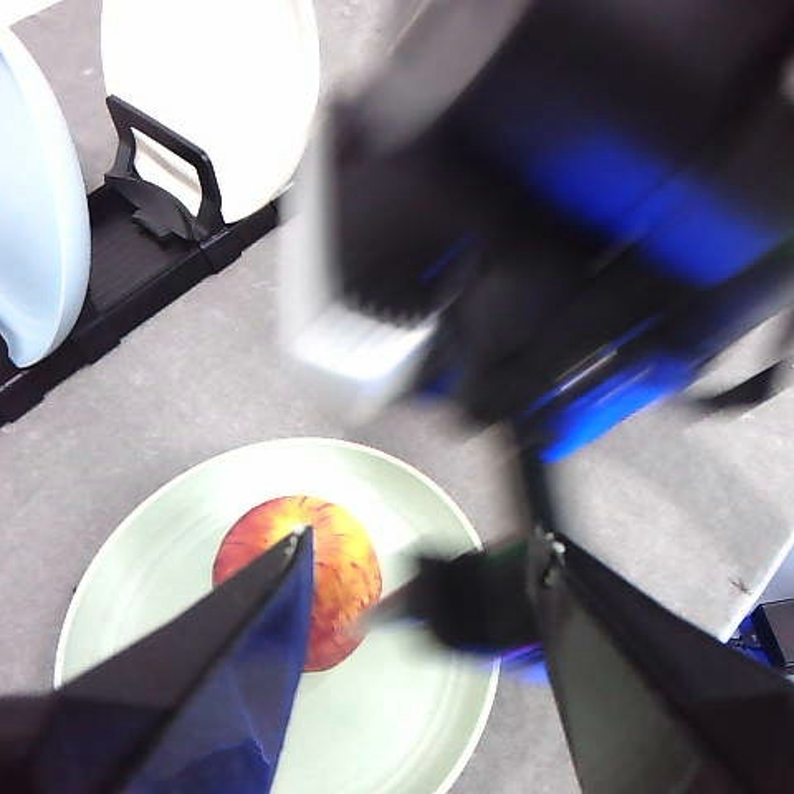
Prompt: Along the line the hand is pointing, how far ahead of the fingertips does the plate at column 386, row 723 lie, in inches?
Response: 5.9

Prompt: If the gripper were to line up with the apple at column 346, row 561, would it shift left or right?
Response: left

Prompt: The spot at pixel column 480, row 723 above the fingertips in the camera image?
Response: no

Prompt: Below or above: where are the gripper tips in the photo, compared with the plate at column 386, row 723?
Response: above

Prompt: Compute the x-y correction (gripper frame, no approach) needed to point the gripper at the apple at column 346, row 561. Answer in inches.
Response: left by 1.3 / down by 4.3

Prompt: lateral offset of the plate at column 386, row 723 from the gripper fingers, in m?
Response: left by 0.016

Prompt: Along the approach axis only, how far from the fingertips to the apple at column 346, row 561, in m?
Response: 0.166

